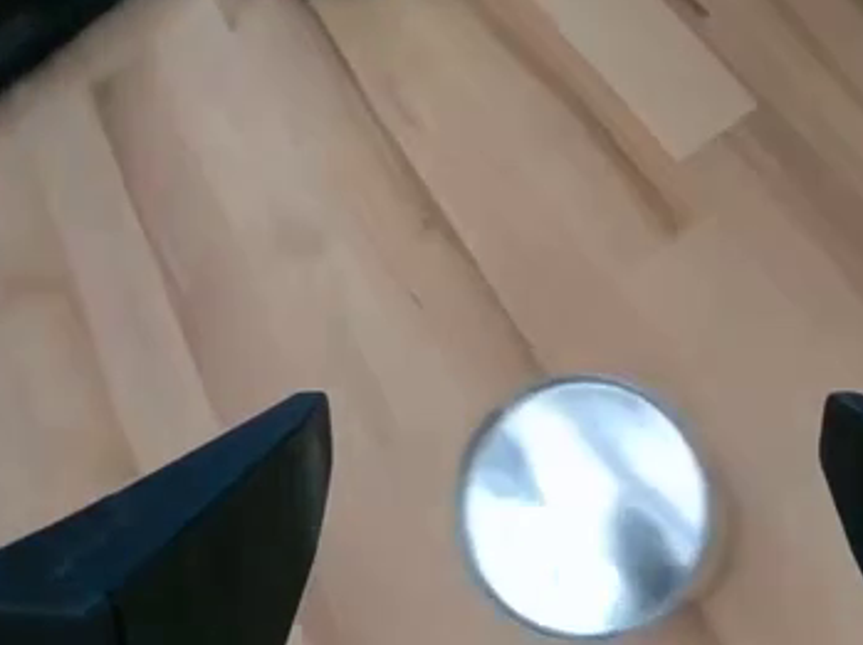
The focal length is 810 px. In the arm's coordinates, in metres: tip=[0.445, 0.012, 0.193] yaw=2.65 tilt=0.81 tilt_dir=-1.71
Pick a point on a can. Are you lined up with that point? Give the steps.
Can: at (584, 502)
Where the gripper would land if lowered vertically: (692, 507)
Error right in the image ≈ -0.027 m
Error up in the image ≈ 0.002 m
Image right, in the arm's axes = (cos(yaw), sin(yaw)) = (cos(2.65), sin(2.65)) = (-0.882, 0.472)
Image up, in the arm's axes = (-sin(yaw), cos(yaw)) = (-0.472, -0.882)
Move = error right × image right + error up × image up = -0.027 × (-0.882, 0.472) + 0.002 × (-0.472, -0.882) = (0.023, -0.015) m
Goal = tip + move = (0.445, 0.012) + (0.023, -0.015) = (0.468, -0.003) m
Distance to move = √(0.023² + (-0.015)²) = 0.027 m
Lined up (within 0.02 m)? 0.027 ≥ 0.02, so no
